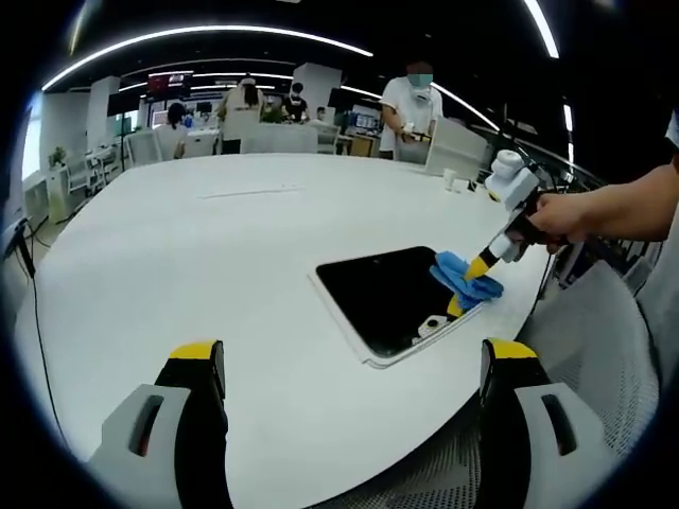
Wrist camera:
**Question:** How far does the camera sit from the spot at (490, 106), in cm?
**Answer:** 366.7 cm from the camera.

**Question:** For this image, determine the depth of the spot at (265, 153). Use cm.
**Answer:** The camera is 120.2 cm from the spot at (265, 153).

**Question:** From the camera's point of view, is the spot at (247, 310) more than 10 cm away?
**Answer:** yes

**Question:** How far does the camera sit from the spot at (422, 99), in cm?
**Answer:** Roughly 143.3 cm.

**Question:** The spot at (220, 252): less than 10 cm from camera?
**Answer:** no

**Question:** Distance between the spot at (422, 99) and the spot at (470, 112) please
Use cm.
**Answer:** approx 422.5 cm

